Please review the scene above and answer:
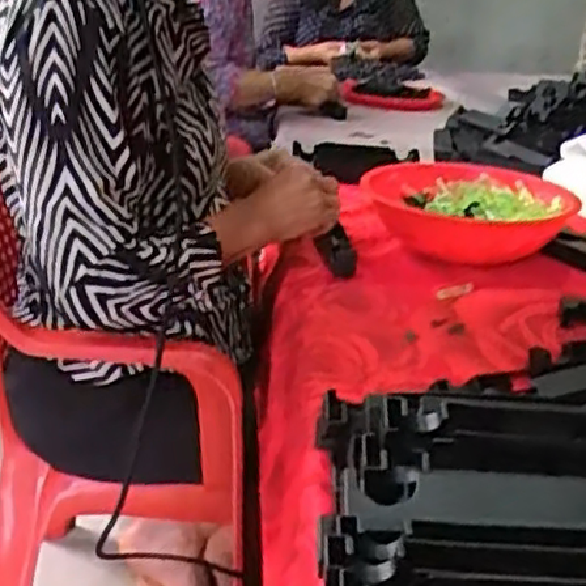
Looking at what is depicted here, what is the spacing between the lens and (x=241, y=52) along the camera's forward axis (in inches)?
86.64

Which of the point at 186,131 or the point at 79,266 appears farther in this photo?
the point at 186,131

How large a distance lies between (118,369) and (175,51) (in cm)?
36.1

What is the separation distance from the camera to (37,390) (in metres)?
0.90

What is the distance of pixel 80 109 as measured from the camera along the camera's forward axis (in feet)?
2.62

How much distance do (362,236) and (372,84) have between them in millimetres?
1824

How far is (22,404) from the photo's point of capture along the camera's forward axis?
91.3cm

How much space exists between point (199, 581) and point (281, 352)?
1.345 feet

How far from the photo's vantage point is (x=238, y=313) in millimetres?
1061

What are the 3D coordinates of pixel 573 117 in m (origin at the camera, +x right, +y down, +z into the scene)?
(0.527, -0.331, 1.650)

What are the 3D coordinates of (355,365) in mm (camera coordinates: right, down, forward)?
(59, 69, 839)

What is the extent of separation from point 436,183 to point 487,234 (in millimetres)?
187

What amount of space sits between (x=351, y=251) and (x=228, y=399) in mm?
292

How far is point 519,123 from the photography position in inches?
73.41

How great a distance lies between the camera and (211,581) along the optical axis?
117.9cm

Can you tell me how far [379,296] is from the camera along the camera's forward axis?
3.170ft

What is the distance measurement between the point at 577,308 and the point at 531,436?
1.356 feet

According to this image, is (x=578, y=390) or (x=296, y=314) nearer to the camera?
(x=578, y=390)

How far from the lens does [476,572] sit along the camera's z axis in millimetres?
435

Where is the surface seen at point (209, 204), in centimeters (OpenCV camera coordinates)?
(-9.5, -10.1, 99.5)

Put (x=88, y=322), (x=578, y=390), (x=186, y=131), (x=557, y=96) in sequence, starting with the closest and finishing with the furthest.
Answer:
1. (x=578, y=390)
2. (x=88, y=322)
3. (x=186, y=131)
4. (x=557, y=96)

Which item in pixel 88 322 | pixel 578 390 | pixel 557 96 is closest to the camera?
pixel 578 390

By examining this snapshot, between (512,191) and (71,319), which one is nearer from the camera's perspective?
(71,319)
